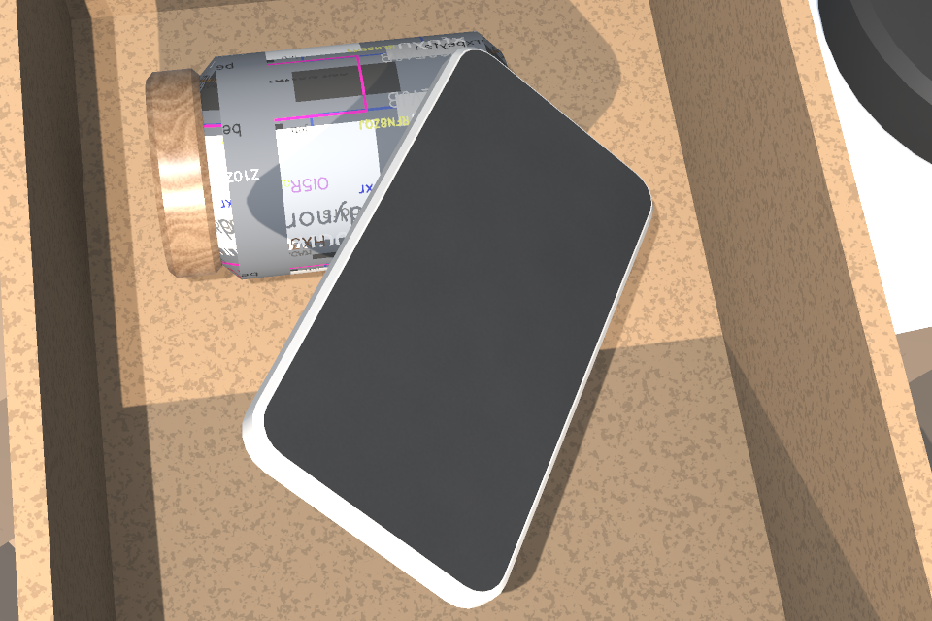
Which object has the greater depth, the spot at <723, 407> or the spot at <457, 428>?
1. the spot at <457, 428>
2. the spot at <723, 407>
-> 2
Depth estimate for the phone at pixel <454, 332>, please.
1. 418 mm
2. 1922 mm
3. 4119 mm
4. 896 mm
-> 1
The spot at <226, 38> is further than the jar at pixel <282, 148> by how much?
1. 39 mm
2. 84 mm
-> 2
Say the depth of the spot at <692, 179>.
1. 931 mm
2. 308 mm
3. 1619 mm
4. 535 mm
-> 4
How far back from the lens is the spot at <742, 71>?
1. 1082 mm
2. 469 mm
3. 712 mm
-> 2
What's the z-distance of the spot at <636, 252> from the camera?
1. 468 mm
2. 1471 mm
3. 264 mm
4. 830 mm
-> 1
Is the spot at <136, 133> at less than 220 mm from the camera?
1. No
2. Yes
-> 1
